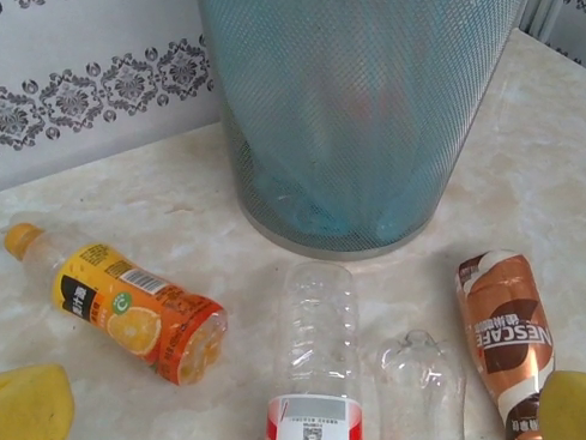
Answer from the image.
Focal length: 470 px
Question: Which of the brown bottle @ 505,336 or the orange bottle @ 136,312 would come nearer the other if slid leftward in the camera's view?
(A) the orange bottle (B) the brown bottle
Answer: B

Question: Which should a helper touch first if told to work through the objects from right to left in this photo, the brown bottle @ 505,336 or the orange bottle @ 136,312?
(A) the orange bottle (B) the brown bottle
Answer: B

